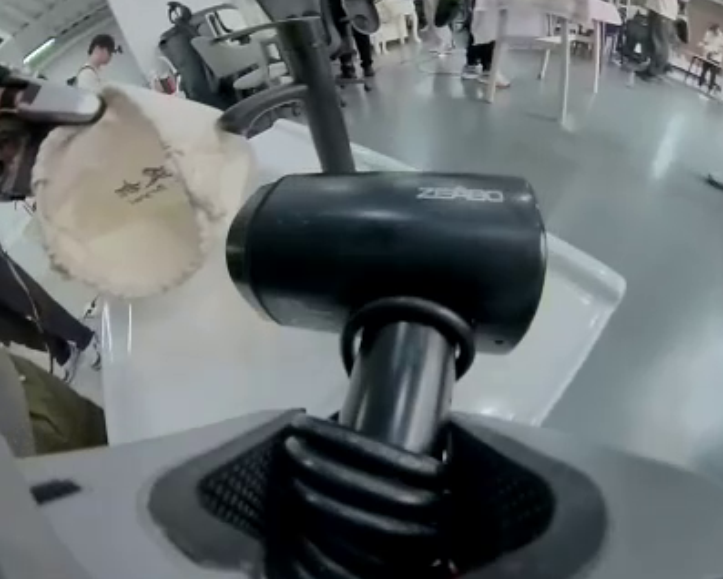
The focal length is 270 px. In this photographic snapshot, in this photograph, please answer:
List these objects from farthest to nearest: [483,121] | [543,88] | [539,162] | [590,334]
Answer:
[543,88]
[483,121]
[539,162]
[590,334]

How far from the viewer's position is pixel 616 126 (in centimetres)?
114.2

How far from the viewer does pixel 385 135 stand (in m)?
1.398

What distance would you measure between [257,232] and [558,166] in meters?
1.382

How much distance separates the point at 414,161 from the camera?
118.6 centimetres

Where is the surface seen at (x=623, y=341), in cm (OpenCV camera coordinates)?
(69.6, 14.5, 55.0)

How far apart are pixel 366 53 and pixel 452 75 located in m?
0.864

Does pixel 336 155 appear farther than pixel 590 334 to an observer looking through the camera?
Yes

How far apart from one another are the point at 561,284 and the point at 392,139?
142.5 cm

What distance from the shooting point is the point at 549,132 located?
1175 millimetres

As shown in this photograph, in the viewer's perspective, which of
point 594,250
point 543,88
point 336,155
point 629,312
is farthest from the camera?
point 543,88

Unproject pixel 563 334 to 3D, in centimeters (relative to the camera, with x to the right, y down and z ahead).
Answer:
(14.7, 3.4, 17.1)

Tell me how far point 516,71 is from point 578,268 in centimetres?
290.5

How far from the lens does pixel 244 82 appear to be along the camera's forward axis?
1352 millimetres

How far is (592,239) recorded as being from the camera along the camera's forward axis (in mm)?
746

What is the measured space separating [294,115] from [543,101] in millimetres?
1856

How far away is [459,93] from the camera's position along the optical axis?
1663 mm

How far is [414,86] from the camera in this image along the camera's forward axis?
1918mm

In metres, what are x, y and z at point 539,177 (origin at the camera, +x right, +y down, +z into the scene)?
(0.745, -0.470, 0.967)

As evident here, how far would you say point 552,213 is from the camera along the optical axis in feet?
2.764

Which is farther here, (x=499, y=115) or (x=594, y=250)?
(x=499, y=115)

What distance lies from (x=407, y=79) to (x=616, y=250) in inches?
90.28

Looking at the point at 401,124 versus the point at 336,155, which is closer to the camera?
the point at 336,155
